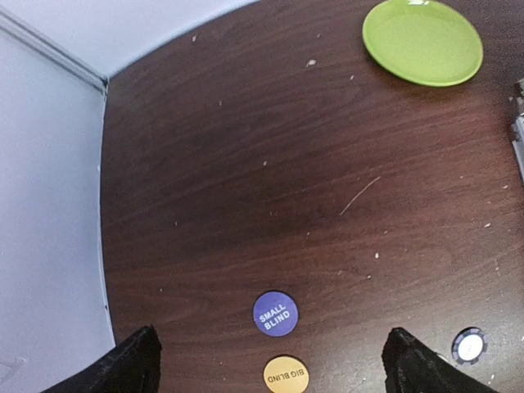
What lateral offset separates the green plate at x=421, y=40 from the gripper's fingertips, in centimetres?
Right by 18.2 cm.
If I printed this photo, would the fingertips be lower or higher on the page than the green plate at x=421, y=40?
Lower.
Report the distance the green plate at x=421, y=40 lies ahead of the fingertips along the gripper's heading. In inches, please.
10.2 in.
